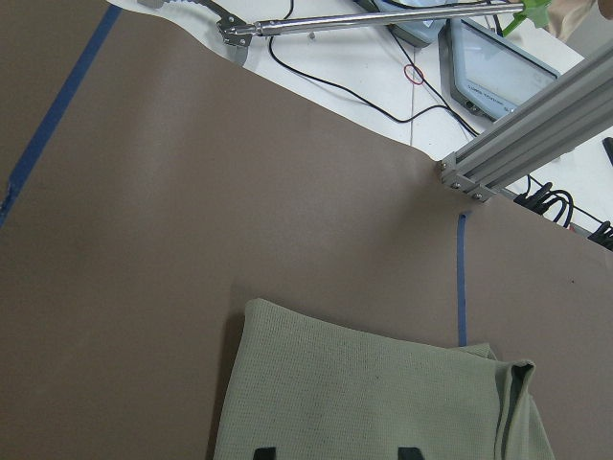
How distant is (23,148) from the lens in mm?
312

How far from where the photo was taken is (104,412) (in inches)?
10.74

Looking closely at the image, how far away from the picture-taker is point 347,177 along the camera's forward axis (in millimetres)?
443

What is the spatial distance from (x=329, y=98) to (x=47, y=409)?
51.2 cm

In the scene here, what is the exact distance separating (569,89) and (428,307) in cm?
22.6

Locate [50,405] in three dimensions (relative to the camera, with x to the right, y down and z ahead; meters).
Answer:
(-0.151, 0.102, 0.261)

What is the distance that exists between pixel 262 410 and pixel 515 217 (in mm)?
398

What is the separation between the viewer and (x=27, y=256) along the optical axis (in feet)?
0.940

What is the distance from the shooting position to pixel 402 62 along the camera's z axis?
75.2 centimetres

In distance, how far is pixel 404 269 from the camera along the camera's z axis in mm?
431

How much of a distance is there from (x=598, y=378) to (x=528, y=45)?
799 mm

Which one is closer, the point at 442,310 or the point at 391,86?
the point at 442,310

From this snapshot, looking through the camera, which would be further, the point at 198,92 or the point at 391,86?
the point at 391,86

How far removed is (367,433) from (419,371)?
7.6 cm

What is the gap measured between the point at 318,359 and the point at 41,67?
31.1 cm

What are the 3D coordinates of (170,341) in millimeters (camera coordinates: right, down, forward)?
(-94, 75, 306)

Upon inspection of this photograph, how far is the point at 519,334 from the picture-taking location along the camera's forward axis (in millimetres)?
470

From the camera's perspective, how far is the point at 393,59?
74.3cm

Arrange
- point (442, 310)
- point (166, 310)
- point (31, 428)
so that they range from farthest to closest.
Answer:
point (442, 310) > point (166, 310) > point (31, 428)

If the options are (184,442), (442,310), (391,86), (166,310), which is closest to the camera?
(184,442)

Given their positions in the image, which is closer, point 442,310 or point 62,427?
point 62,427

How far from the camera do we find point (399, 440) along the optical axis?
0.356 metres

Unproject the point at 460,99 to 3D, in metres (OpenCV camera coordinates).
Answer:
(0.266, -0.232, 0.773)
